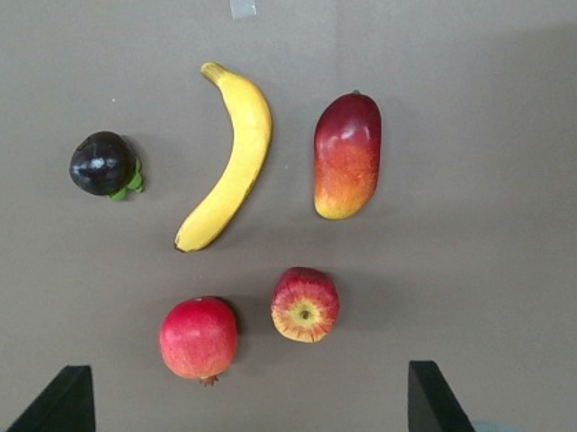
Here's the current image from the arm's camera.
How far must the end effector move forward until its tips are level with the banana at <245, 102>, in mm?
about 358 mm
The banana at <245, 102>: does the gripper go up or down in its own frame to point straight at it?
up
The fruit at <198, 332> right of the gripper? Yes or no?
no
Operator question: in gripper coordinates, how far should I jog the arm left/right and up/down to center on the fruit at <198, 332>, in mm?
left by 75 mm, down by 118 mm
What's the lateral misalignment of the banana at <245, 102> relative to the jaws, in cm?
left by 3.1 cm
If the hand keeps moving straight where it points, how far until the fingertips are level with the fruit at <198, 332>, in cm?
about 33.4 cm
